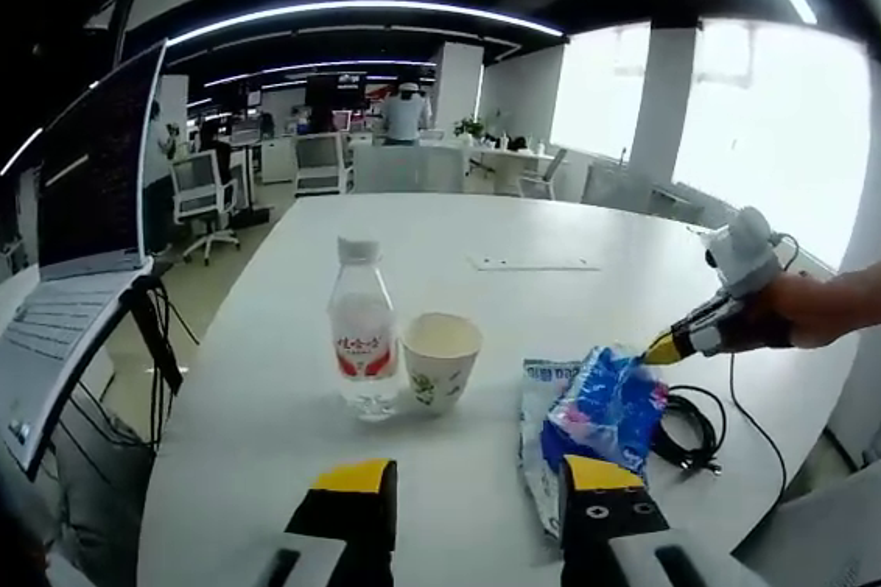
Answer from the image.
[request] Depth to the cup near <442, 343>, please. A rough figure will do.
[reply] 32 cm
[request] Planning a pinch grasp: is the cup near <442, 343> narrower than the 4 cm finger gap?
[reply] No
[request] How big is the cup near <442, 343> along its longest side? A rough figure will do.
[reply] 10 cm
